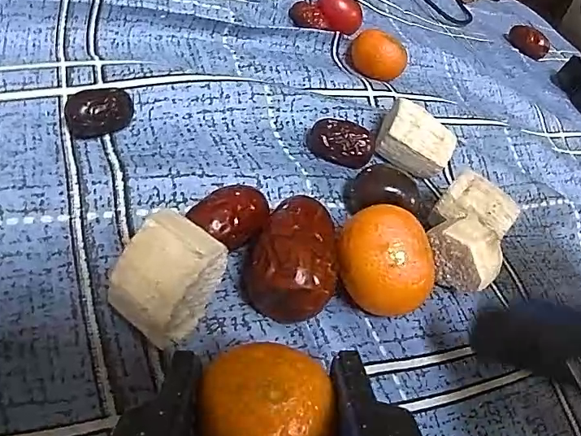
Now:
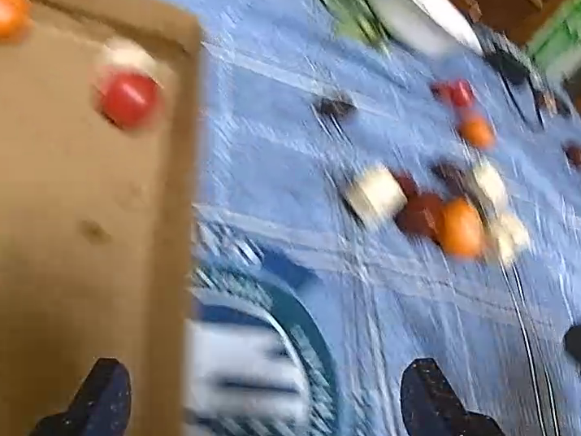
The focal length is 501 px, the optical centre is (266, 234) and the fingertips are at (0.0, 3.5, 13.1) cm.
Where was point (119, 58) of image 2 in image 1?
out of view
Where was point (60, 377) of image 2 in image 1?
out of view
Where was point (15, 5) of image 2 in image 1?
out of view
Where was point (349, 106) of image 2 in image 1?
[119, 102]
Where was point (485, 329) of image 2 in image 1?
[480, 420]
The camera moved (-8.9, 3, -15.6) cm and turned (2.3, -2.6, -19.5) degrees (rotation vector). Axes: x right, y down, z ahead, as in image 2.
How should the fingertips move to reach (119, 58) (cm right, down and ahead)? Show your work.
Match in image 1: out of view, so can't triangulate
Estimated depth ~ 24.3 cm
Right of the camera ~ -7.7 cm
Down from the camera ~ -9.2 cm
Offset = (right, down, depth) - fingertips = (-7.7, -9.2, 24.3) - (0.0, 3.5, 13.1) = (-7.7, -12.7, 11.2) cm
Would the fingertips close on that exact spot? no
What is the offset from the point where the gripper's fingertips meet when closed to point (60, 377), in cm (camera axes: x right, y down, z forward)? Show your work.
Match in image 1: out of view, so can't triangulate
Estimated depth ~ 16.3 cm
Right of the camera ~ -7.4 cm
Down from the camera ~ 5.1 cm
Offset = (right, down, depth) - fingertips = (-7.4, 5.1, 16.3) - (0.0, 3.5, 13.1) = (-7.4, 1.6, 3.2) cm
Would the fingertips close on that exact spot? no
